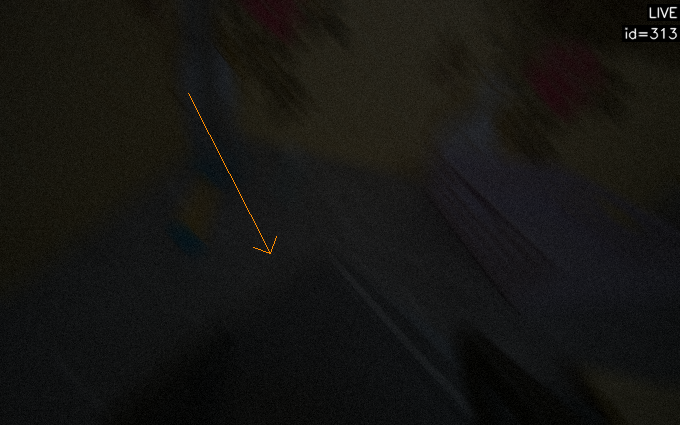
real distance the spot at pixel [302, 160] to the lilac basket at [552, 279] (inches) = 15
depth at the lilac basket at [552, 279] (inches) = 10
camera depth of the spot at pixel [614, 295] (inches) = 12
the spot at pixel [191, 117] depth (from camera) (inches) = 18
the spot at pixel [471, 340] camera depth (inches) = 3
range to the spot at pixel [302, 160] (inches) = 18
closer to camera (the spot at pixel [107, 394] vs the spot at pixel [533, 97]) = spot at pixel [107, 394]
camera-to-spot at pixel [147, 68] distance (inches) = 13
